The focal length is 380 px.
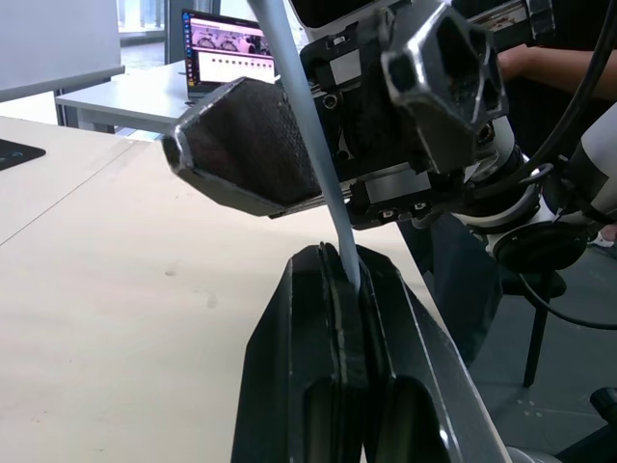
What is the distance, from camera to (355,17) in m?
0.124

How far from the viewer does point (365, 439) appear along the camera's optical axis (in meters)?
0.063

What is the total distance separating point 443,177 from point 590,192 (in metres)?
0.207

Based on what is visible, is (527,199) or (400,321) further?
(527,199)

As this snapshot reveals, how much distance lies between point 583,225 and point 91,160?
0.602 metres

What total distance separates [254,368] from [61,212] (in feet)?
1.462

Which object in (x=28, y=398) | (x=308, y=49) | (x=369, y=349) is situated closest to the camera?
(x=369, y=349)

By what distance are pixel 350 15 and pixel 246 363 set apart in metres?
0.113

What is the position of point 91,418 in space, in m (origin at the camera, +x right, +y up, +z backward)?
(-0.127, -0.111, -0.223)

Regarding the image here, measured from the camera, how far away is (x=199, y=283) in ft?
1.150

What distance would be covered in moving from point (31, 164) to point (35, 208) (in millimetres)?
141

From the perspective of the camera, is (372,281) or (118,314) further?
(118,314)

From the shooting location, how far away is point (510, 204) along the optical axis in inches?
10.33

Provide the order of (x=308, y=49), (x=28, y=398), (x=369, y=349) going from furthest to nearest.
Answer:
(x=28, y=398) > (x=308, y=49) > (x=369, y=349)

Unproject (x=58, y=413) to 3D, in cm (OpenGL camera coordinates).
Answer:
(-14.6, -10.8, -22.2)

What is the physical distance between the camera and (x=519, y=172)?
231 millimetres

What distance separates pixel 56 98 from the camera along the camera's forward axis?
3.213 ft

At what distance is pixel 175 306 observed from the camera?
319mm

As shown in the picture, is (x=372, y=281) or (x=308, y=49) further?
(x=308, y=49)

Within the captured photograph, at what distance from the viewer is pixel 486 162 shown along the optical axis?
0.725 feet

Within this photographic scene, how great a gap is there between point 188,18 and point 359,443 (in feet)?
3.596

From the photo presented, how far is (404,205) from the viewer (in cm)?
13.8

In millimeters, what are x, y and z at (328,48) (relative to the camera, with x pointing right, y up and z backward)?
(7, 58, -120)
